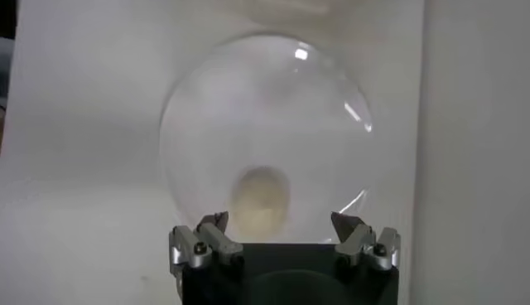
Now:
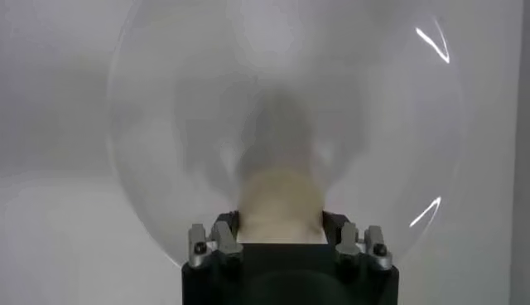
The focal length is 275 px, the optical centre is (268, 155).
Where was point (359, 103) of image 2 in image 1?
[309, 147]
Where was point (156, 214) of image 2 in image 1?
[178, 209]
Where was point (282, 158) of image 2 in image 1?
[259, 179]
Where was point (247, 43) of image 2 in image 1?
[241, 108]
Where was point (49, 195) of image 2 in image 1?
[112, 194]
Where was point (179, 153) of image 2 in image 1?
[195, 172]
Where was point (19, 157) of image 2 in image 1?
[97, 169]
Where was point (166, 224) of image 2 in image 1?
[183, 216]
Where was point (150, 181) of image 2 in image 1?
[176, 189]
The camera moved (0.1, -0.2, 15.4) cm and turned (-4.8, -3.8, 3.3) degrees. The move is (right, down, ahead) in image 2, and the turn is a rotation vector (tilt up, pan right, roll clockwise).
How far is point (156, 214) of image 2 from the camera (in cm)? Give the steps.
In image 1: (178, 209)
Lens distortion: small
Without the rotation = (178, 209) rotated by (4.8, 3.8, -3.3) degrees = (201, 189)
Parallax in x = 201 - 156 = 45 px
Pixels from centre = 201 - 268 = -67 px
Depth = (focal length * move right - pixels from centre * move ahead) / parallax = (275 * 0.1 - (-67) * 15.4) / 45 = (27.5 - (-1031.8)) / 45 = 1059.3 / 45 = 23.5 cm
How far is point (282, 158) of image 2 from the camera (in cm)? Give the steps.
In image 1: (259, 179)
Lens distortion: small
Without the rotation = (259, 179) rotated by (4.8, 3.8, -3.3) degrees = (278, 156)
Parallax in x = 278 - 282 = -4 px, too small to triangulate
Estimated depth ~ 25.5 cm
